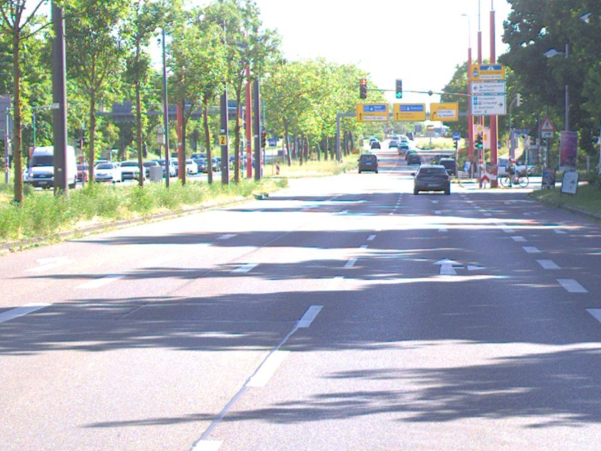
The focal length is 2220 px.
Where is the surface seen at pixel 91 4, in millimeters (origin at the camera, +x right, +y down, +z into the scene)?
(-4308, -4542, 46056)

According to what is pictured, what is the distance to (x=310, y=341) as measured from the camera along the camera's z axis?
1891 cm

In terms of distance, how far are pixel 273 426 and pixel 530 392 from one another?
2.67m

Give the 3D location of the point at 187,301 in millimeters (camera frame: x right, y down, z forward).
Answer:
(-1220, 814, 24203)

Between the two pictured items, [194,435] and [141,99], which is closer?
[194,435]

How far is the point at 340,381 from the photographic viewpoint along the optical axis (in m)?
15.7

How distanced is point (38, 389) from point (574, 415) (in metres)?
3.62

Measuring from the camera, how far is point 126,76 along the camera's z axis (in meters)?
56.1

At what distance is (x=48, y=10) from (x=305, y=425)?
1330 inches

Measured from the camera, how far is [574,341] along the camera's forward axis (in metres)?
19.1

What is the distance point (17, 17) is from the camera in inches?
1829

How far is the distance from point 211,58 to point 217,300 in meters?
50.9

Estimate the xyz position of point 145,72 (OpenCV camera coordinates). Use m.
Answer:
(-4.54, -4.45, 65.29)

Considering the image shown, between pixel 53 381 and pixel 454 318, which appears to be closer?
pixel 53 381

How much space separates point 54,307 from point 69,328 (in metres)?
2.99

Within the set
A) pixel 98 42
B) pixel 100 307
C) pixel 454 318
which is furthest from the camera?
pixel 98 42

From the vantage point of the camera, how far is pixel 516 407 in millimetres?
13892

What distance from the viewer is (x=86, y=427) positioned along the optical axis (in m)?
12.8

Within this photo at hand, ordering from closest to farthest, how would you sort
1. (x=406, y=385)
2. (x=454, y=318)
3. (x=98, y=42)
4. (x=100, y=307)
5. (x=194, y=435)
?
(x=194, y=435) < (x=406, y=385) < (x=454, y=318) < (x=100, y=307) < (x=98, y=42)

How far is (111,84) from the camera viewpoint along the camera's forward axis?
55.7m

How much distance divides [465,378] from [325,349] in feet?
8.55

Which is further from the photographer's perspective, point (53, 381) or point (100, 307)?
point (100, 307)

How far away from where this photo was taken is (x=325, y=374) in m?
16.0
